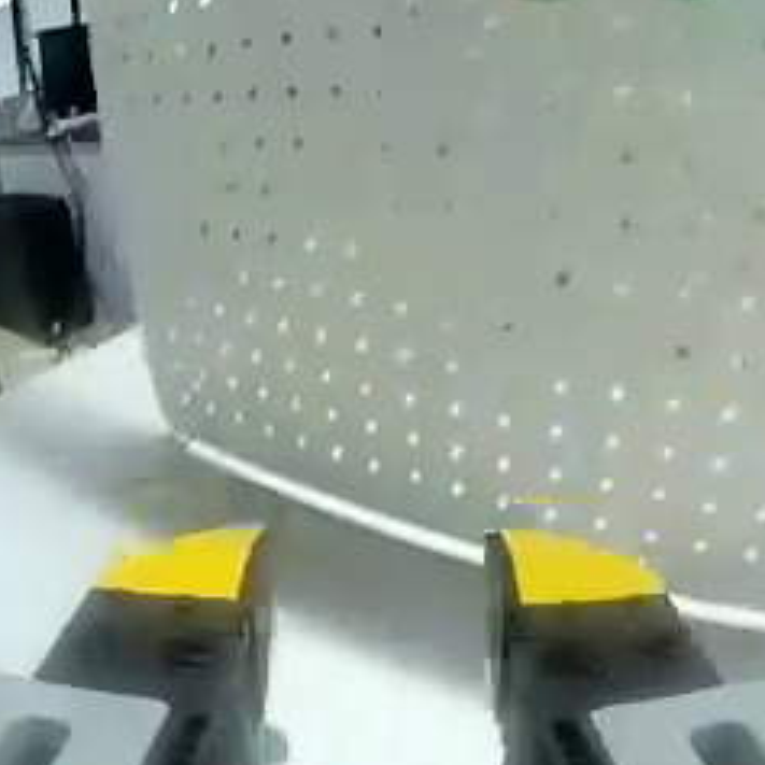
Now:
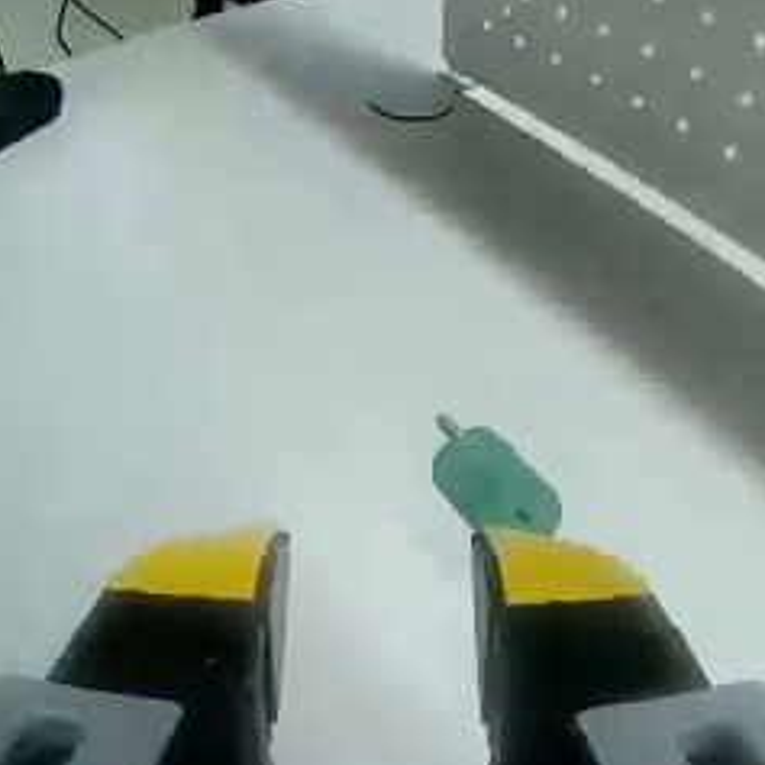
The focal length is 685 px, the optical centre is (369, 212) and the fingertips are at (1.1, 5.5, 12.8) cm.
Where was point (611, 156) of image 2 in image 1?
[312, 476]
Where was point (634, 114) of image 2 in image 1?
[331, 428]
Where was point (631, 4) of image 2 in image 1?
[303, 344]
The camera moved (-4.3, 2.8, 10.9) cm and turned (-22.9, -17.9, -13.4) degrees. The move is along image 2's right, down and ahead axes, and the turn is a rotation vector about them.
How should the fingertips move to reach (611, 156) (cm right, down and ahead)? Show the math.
In image 1: (312, 476)
Lens distortion: too large to triangulate
Depth by eye ~ 32.2 cm
Right of the camera ~ 11.9 cm
Down from the camera ~ -2.8 cm
From the fingertips = (right, down, depth) - fingertips = (11.9, -2.8, 32.2) - (1.1, 5.5, 12.8) = (10.8, -8.3, 19.4) cm
Is that point where the fingertips would close? no
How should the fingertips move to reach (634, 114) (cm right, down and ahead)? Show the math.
In image 1: (331, 428)
Lens distortion: too large to triangulate
Depth by eye ~ 30.0 cm
Right of the camera ~ 12.3 cm
Down from the camera ~ -4.6 cm
From the fingertips = (right, down, depth) - fingertips = (12.3, -4.6, 30.0) - (1.1, 5.5, 12.8) = (11.2, -10.1, 17.2) cm
Is that point where the fingertips would close? no
